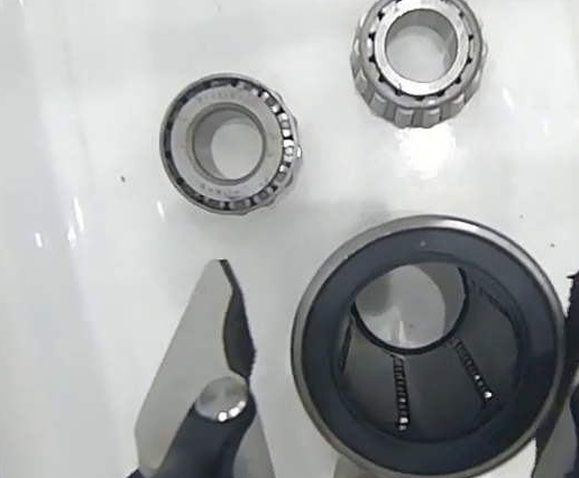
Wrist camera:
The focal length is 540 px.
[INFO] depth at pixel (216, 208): 0.16 m
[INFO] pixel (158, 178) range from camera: 0.17 m
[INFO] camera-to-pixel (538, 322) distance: 0.09 m
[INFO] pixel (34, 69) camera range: 0.18 m
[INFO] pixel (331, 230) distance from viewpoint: 0.16 m
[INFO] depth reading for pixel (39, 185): 0.18 m
